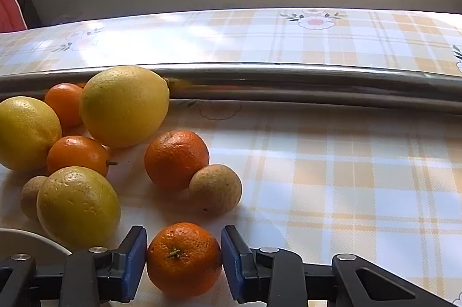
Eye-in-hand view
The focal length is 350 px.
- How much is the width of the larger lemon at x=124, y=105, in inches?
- 2.4 in.
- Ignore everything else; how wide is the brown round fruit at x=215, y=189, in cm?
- 2.8 cm.
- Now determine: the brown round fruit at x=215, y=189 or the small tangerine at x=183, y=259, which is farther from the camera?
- The brown round fruit.
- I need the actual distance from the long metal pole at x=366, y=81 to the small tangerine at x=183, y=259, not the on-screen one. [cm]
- 17.3 cm.
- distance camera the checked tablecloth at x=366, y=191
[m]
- 0.183 m.
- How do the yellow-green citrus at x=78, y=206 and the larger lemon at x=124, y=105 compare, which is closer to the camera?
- The yellow-green citrus.
